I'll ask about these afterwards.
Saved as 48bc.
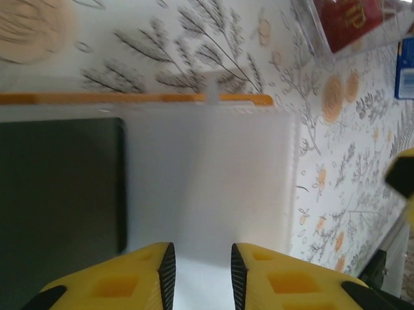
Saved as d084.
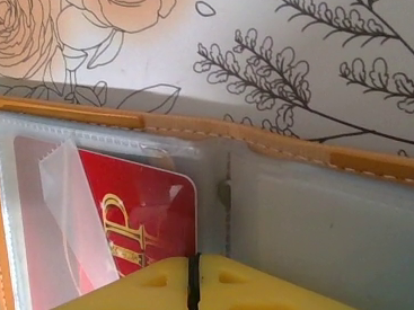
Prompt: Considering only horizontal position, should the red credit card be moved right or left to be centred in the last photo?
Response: right

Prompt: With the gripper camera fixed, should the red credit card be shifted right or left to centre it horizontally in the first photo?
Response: left

